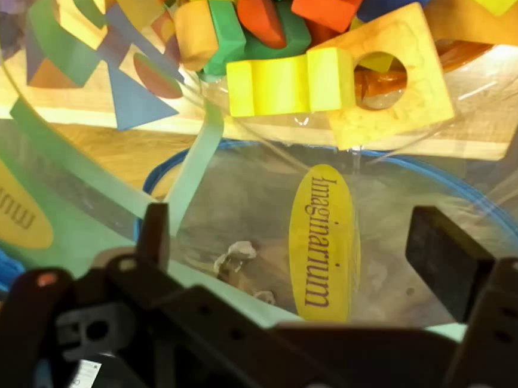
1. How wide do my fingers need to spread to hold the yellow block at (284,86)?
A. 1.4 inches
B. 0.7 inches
A.
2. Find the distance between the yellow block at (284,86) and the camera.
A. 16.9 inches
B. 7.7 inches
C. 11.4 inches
C.
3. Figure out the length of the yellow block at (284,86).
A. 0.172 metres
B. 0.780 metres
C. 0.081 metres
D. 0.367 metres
C.
